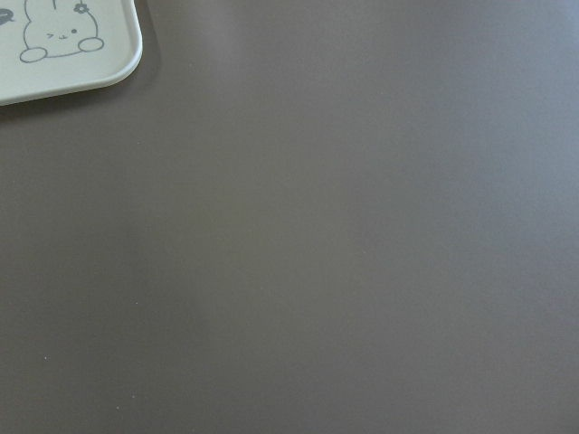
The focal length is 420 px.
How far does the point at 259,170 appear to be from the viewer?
30.7cm

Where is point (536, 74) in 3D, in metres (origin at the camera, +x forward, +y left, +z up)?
(0.354, -0.208, 0.122)

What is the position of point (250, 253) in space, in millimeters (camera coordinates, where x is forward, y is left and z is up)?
(292, 28, -24)

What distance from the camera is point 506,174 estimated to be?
0.328m

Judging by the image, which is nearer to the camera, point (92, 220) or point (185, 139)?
point (92, 220)

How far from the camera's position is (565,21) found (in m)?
0.372

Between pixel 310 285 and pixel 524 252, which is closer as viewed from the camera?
pixel 310 285

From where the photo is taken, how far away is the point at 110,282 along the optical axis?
0.278 m

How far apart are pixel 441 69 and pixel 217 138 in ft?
0.628

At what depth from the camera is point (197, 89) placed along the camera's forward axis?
0.317m

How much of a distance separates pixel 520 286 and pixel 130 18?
13.97 inches

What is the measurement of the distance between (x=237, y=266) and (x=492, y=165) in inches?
8.34

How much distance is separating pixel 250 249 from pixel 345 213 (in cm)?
7.3

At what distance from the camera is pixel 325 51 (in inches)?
13.25

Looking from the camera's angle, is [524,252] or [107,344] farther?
[524,252]

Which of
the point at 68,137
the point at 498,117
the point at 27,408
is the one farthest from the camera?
the point at 498,117

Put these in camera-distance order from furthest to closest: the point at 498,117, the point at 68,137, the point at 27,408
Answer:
the point at 498,117 → the point at 68,137 → the point at 27,408

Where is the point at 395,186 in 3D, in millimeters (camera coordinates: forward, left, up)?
(315, -79, 25)

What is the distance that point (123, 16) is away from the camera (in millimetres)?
325

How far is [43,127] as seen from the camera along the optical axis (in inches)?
11.72

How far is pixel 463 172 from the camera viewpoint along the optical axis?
32.4 centimetres

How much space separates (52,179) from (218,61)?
0.148m

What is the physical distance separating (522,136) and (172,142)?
0.899 feet
